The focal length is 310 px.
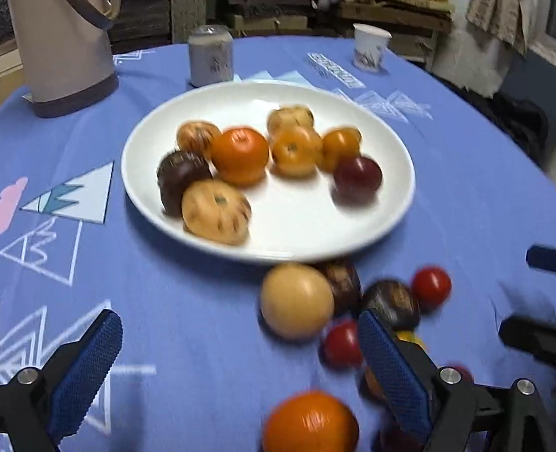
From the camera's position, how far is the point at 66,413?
0.186 feet

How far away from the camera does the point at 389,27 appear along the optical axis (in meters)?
1.26

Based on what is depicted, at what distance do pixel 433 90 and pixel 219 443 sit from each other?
0.62m

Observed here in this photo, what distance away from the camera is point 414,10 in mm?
1194

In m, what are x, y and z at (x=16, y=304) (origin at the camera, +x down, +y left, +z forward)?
(0.060, 0.193, 0.162)

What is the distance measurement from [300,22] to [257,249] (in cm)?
142.9

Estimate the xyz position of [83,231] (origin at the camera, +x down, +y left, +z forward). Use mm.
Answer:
(5, 160, 217)

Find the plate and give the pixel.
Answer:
[389, 207]

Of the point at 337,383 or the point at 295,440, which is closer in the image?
the point at 295,440

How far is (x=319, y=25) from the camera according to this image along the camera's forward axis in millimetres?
1286

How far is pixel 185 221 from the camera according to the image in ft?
0.63

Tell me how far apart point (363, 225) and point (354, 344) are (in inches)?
4.06

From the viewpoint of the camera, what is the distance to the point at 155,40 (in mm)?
1138

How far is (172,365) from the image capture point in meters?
0.16

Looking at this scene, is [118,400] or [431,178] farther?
[431,178]

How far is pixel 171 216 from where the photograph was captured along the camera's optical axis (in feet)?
0.69

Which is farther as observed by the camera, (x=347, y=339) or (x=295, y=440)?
(x=347, y=339)

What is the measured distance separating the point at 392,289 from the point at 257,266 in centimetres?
9.2
